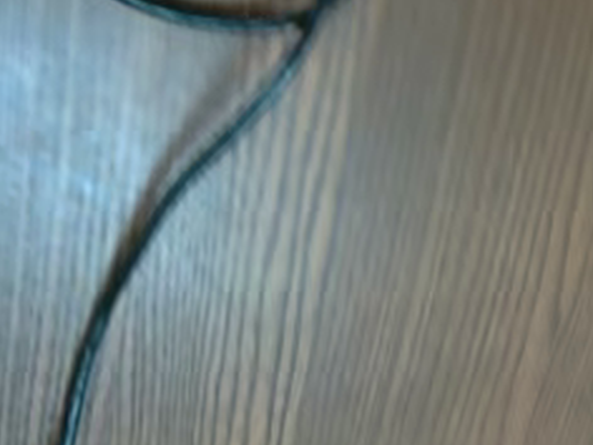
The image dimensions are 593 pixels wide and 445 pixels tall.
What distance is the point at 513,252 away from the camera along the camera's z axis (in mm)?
331

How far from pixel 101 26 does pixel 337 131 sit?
3.20 inches

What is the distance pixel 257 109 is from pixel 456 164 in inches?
3.17

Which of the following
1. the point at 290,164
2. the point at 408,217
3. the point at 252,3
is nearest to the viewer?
the point at 252,3

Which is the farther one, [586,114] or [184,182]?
[586,114]

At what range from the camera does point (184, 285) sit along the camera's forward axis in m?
0.287

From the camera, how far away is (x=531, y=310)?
34.9 centimetres

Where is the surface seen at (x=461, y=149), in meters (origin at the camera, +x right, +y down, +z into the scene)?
(0.062, -0.027, 0.301)

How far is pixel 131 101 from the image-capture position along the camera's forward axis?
25.5 cm

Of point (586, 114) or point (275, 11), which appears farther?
point (586, 114)

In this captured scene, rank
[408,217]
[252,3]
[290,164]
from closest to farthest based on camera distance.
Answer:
1. [252,3]
2. [290,164]
3. [408,217]

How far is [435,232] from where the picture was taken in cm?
31.3

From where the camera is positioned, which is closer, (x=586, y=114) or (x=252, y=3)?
(x=252, y=3)

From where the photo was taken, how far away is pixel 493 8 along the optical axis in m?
0.281

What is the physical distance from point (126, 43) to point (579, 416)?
0.923 ft

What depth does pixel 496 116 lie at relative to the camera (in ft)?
0.984

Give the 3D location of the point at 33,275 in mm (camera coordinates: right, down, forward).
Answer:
(-79, 17, 269)

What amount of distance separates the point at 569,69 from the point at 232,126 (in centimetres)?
13.1

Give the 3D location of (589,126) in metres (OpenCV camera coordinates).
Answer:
(0.118, -0.039, 0.317)

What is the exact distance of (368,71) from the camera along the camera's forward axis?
276 mm

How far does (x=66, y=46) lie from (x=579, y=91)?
0.184m

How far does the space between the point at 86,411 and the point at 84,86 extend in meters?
0.114

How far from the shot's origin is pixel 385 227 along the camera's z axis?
304 millimetres
